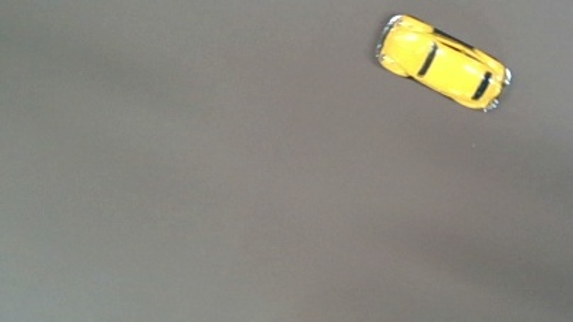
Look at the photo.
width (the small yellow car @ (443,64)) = 44 mm.
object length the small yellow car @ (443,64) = 111 mm.
